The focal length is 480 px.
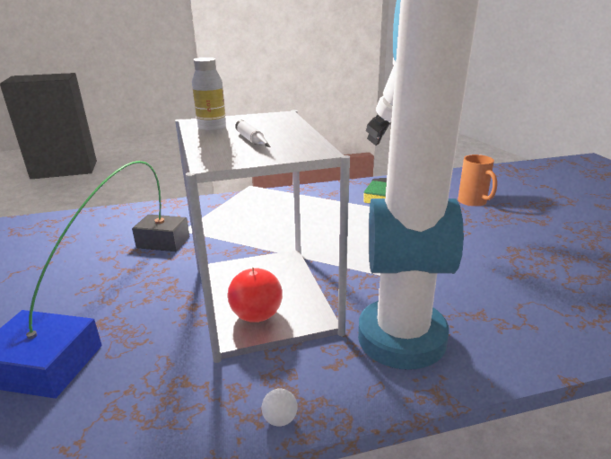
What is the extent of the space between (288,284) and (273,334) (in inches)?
5.25

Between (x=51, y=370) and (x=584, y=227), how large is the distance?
1.020 m

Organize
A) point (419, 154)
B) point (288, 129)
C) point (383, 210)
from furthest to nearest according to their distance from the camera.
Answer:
point (288, 129)
point (383, 210)
point (419, 154)

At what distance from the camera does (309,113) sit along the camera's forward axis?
2.478 m

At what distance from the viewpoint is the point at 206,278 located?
60.7cm

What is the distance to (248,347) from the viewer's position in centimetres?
68.2

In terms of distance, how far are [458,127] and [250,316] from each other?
385 mm

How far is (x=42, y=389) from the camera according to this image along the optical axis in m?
0.615

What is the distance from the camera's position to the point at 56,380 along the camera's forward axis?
616 mm

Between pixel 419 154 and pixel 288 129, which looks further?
pixel 288 129

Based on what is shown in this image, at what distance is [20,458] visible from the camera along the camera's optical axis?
21.37 inches

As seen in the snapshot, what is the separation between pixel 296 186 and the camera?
86.0 cm

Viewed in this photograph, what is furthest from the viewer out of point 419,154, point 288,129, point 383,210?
point 288,129

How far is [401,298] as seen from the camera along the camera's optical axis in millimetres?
627

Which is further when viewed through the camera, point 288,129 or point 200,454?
point 288,129

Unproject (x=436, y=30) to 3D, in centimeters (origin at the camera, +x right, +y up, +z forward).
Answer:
(12.5, 19.0, 45.8)

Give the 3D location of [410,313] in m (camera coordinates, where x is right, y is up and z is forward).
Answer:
(0.141, -0.113, 0.635)

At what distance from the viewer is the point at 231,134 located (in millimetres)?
687

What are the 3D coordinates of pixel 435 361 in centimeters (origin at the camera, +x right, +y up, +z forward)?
(18.0, -18.3, 65.4)

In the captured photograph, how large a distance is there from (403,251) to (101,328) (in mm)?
482

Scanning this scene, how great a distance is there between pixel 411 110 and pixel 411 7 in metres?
0.098

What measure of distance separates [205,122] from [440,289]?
471mm
